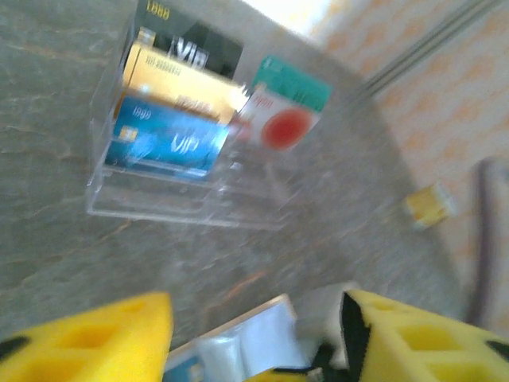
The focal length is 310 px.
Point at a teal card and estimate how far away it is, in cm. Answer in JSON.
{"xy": [281, 79], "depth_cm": 27.5}
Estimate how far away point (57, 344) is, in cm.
6.7
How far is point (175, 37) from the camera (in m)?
0.222
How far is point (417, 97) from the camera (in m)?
0.785
